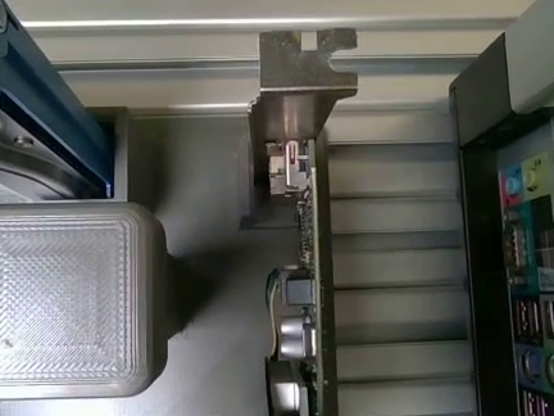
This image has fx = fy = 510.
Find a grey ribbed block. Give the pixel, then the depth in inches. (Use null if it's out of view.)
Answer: (x=64, y=297), 2.7 in
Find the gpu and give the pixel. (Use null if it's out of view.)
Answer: (x=304, y=315)
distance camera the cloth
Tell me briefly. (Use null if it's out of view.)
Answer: null
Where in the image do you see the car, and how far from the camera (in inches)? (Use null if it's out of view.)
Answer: null
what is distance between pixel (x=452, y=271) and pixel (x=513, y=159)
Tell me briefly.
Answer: About 2.1 in apart.
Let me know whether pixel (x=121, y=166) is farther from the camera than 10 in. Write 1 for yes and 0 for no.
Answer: 0
